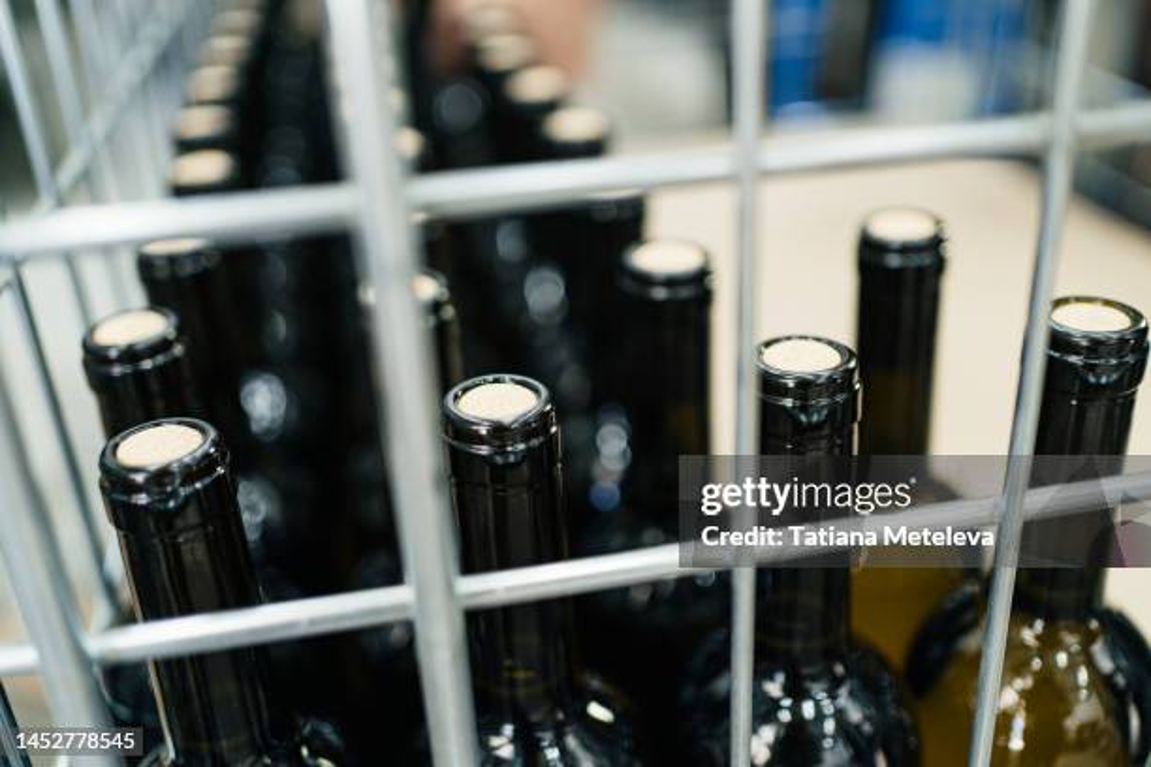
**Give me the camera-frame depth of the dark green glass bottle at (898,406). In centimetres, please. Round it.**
49cm

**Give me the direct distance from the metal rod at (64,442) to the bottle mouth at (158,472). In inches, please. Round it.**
3in

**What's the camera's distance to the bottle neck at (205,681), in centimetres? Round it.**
41cm

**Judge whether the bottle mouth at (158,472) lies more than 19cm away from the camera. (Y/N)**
Y

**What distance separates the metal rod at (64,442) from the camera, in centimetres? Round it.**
44cm

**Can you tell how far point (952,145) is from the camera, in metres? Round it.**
0.34m

